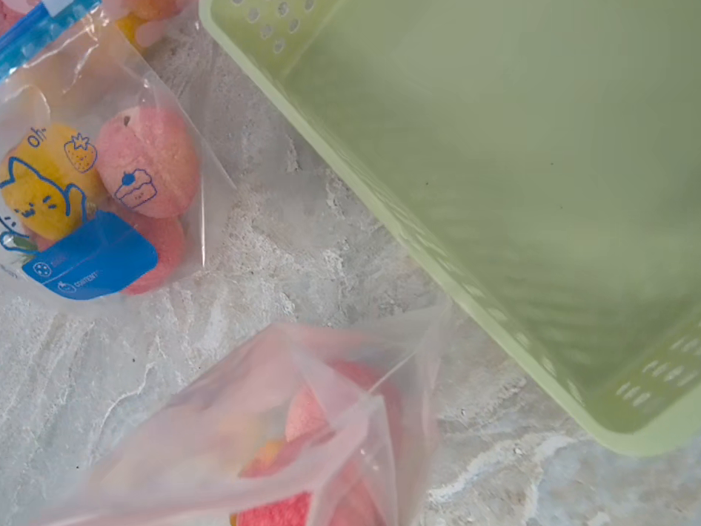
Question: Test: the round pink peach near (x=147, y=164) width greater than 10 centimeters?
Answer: No.

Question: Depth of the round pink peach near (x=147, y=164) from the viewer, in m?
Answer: 0.287

